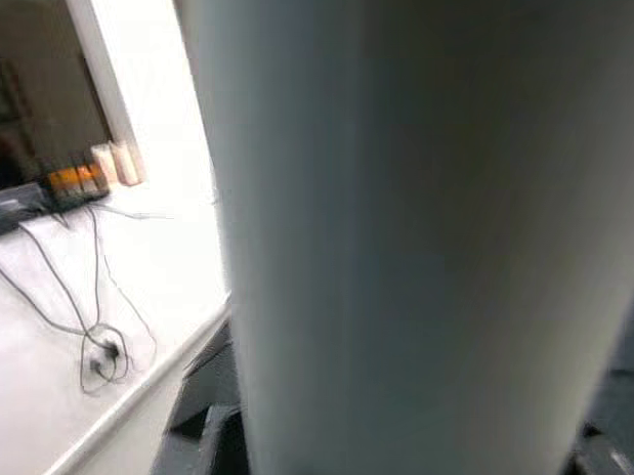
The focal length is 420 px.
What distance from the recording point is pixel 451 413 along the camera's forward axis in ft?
0.184

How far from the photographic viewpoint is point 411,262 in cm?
4.7

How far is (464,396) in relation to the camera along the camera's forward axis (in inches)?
2.16

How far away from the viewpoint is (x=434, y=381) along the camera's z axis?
5.4 cm

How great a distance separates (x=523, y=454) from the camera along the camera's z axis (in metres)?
0.060

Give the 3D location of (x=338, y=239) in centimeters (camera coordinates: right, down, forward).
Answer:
(0.2, 0.0, 4.8)

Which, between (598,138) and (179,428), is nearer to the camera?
(598,138)

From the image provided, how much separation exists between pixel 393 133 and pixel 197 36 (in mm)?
26

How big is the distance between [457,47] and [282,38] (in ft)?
0.059

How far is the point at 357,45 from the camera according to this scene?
0.135 ft

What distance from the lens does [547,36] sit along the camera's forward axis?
4.0 cm

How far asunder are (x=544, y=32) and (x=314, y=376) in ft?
0.155

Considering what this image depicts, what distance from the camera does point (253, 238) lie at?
0.177 feet

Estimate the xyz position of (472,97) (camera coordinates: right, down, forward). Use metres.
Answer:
(0.015, -0.014, 0.041)

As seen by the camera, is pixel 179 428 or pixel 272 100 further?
pixel 179 428

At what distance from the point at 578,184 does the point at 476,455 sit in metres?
0.040

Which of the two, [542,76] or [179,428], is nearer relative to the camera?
[542,76]

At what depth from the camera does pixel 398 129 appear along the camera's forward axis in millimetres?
43

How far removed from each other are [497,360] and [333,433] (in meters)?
0.025

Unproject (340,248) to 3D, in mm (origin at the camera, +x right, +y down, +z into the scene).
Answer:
(3, 1, 48)
